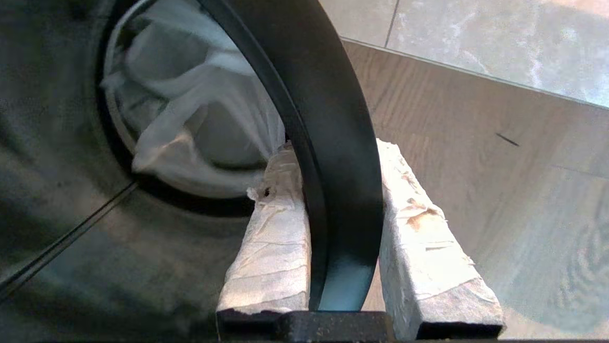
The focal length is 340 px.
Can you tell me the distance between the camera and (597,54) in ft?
2.026

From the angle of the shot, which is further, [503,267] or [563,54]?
[503,267]

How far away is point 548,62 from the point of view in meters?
0.618

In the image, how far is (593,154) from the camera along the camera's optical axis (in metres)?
0.688

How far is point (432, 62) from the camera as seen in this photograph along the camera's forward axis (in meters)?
0.608

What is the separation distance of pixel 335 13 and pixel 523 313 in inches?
31.68

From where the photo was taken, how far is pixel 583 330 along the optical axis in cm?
82.7

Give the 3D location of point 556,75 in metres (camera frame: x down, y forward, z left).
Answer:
(-0.181, 0.625, -0.474)

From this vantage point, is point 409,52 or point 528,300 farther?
point 528,300

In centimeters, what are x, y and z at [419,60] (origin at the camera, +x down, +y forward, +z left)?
(-19.9, 60.6, -20.6)

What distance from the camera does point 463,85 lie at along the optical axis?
625 millimetres

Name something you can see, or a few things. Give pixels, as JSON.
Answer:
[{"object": "trash bag", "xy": [193, 96]}]

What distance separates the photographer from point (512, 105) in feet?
2.107

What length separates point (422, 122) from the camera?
0.644 metres

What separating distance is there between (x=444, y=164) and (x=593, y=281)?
0.507 meters

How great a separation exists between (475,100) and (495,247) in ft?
1.105

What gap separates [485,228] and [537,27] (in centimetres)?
40.7
